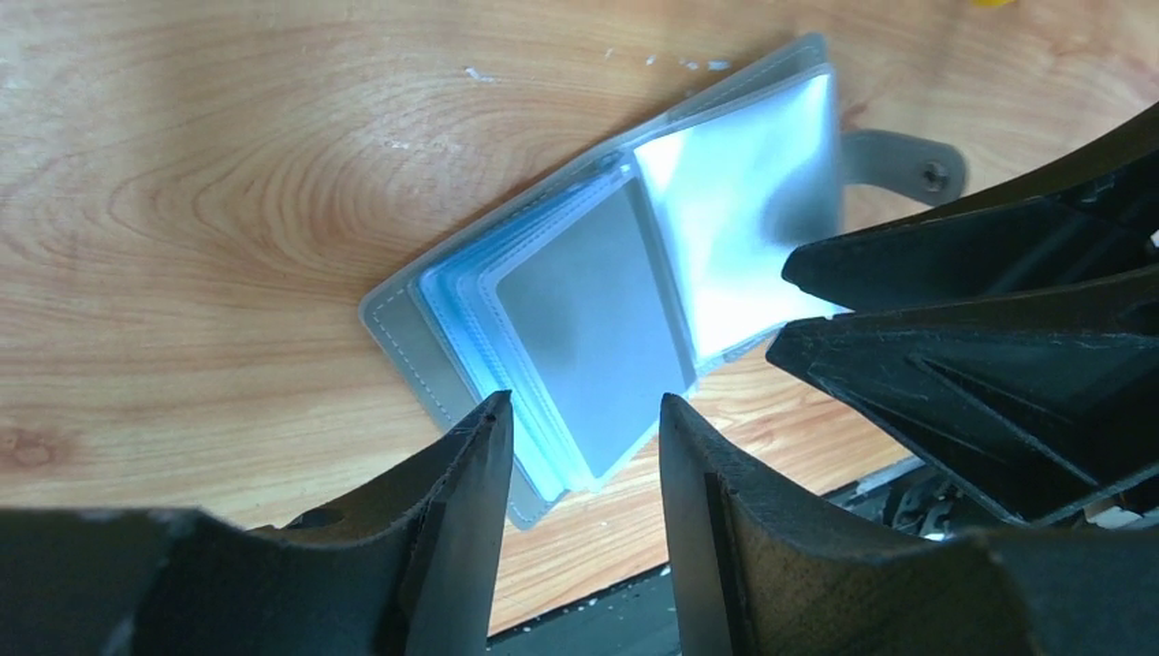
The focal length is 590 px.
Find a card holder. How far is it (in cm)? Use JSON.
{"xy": [606, 287], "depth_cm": 17.4}
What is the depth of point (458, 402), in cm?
17.3
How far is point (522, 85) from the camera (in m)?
0.148
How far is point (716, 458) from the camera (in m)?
0.100
